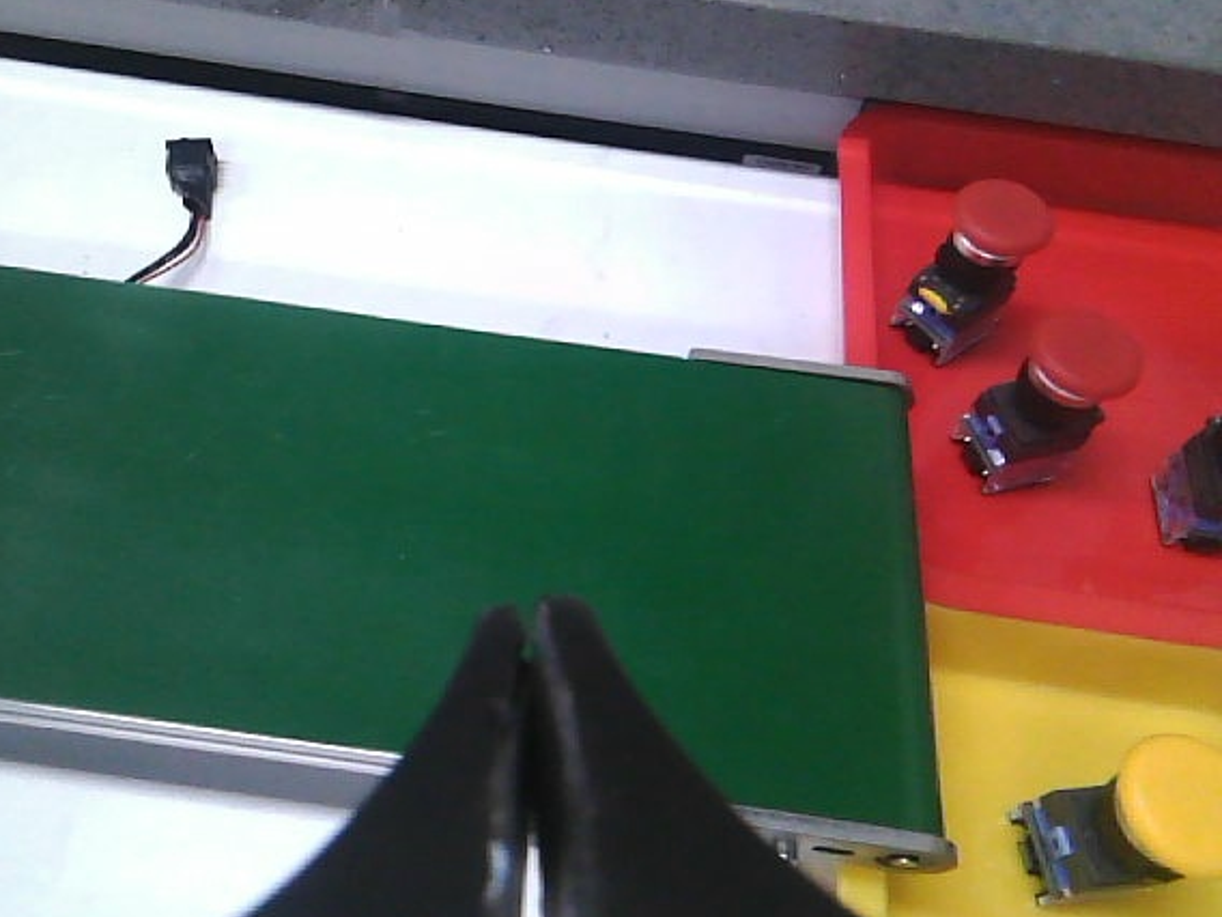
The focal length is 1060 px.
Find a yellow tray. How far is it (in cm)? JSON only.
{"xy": [1042, 707], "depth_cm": 37.4}
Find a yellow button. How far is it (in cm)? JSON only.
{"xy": [1171, 771], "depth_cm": 29.0}
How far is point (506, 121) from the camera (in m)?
0.53
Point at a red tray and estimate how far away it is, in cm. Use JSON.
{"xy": [1072, 552], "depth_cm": 40.9}
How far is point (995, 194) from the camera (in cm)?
40.8
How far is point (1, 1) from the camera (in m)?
0.52
